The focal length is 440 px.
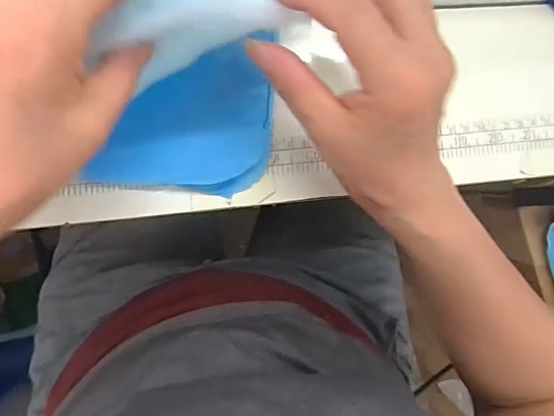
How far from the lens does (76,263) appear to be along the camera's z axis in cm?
41.7

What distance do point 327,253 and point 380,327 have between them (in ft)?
0.33

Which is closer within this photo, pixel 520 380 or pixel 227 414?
pixel 227 414

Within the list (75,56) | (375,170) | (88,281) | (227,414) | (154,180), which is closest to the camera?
(75,56)

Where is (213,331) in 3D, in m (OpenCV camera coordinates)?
(-0.046, 0.085, 0.321)

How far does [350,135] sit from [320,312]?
23.0 centimetres

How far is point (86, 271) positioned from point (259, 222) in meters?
0.21

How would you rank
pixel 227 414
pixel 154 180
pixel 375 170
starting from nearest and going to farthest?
pixel 375 170, pixel 227 414, pixel 154 180

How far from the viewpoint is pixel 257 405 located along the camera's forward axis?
236 mm

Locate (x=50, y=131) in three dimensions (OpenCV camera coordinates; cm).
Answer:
(-7.9, -2.7, 14.9)

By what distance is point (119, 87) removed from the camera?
17.5 cm

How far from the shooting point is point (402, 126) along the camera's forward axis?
0.607 ft

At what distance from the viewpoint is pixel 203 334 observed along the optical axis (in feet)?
1.05

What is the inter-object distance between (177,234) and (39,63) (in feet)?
1.04

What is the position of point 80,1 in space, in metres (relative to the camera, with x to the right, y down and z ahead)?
(-0.064, -0.067, 0.134)

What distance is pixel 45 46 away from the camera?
0.13 metres

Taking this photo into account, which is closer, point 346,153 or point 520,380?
point 346,153

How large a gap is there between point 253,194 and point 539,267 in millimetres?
467

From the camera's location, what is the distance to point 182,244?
1.470 ft

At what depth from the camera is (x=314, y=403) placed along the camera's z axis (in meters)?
0.23

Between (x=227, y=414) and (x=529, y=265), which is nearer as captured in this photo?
(x=227, y=414)

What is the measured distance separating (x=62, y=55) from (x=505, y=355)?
0.29 m

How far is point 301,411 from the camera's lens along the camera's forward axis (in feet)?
0.76
